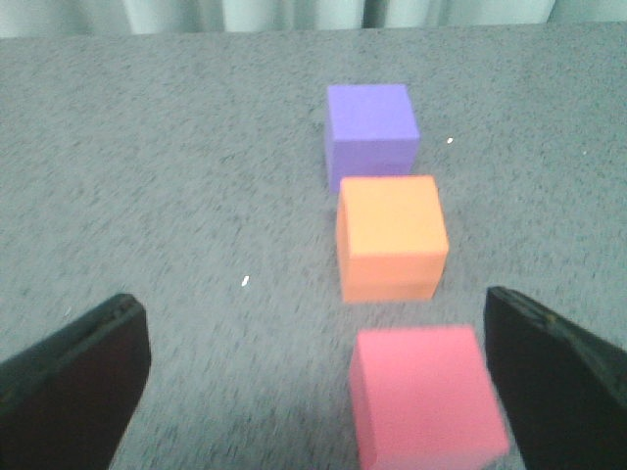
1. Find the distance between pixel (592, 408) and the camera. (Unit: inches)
3
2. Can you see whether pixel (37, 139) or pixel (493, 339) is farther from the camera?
pixel (37, 139)
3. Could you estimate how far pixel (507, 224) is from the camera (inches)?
14
